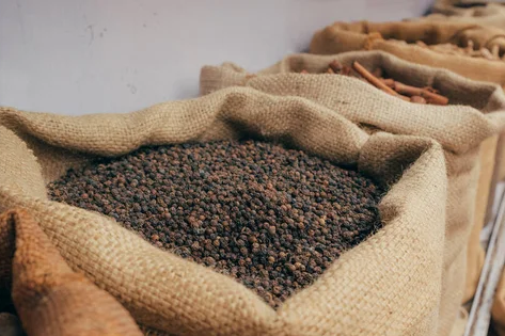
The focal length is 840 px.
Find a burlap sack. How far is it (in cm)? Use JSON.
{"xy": [406, 122], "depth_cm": 81.8}
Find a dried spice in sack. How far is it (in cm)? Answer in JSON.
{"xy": [235, 208], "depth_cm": 68.7}
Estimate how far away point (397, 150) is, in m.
0.74
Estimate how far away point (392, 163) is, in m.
0.75
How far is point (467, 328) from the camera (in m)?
1.02
